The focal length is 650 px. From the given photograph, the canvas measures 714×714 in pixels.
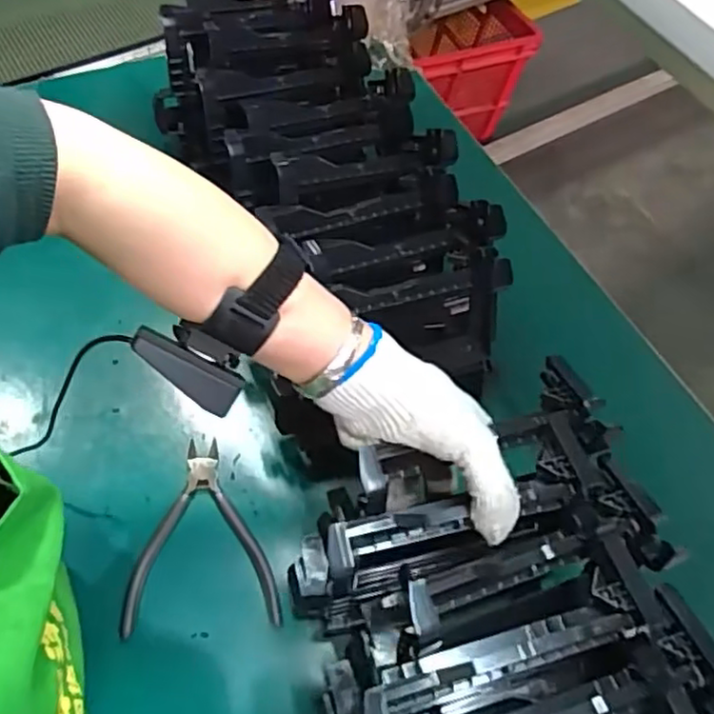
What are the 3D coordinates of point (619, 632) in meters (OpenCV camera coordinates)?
(0.138, 0.145, 0.380)

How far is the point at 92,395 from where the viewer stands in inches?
21.88

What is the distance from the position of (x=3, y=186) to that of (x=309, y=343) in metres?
0.18

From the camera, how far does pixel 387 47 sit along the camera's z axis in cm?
81.7

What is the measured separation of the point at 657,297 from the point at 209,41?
1657 mm

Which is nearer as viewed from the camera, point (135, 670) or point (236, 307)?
point (236, 307)

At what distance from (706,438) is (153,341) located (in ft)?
1.68

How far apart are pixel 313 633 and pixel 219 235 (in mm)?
311

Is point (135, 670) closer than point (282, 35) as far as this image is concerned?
Yes

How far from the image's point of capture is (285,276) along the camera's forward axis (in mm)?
364

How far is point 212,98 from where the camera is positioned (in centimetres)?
54.7

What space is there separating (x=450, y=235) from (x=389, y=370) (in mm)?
197

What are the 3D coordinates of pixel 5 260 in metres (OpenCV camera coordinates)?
(-0.335, -0.092, 0.590)

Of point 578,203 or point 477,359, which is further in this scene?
point 578,203

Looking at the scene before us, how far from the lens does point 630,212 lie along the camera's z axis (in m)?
1.95

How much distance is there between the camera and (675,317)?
1879 millimetres

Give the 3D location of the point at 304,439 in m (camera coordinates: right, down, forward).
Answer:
(-0.042, 0.063, 0.517)

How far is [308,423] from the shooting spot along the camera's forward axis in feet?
1.66

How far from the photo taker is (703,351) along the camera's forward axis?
1.81 metres

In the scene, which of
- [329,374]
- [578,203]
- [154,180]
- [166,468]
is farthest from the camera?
[578,203]

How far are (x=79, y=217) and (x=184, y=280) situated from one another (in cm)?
6.1

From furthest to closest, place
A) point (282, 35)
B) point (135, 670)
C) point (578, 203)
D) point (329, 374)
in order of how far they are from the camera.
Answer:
point (578, 203)
point (282, 35)
point (135, 670)
point (329, 374)

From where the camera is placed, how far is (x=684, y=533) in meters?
0.60
